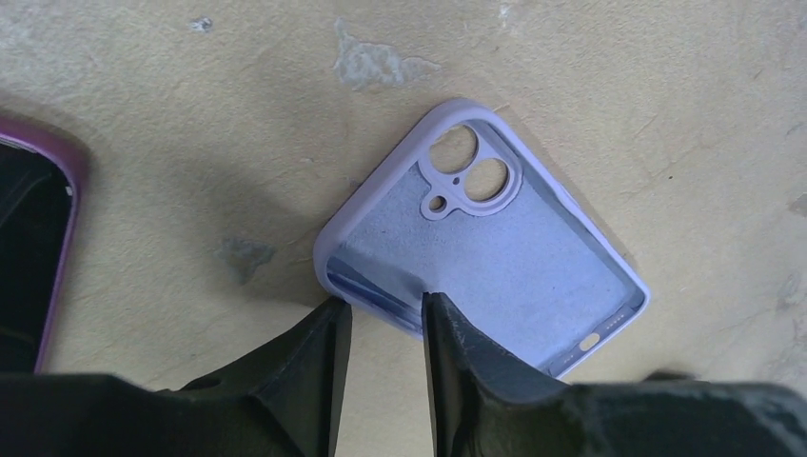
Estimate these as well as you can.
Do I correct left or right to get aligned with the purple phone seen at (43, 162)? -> Left.
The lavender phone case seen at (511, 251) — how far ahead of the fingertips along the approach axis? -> 1.8 cm.
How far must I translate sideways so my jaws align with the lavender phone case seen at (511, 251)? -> Right 4.6 cm.
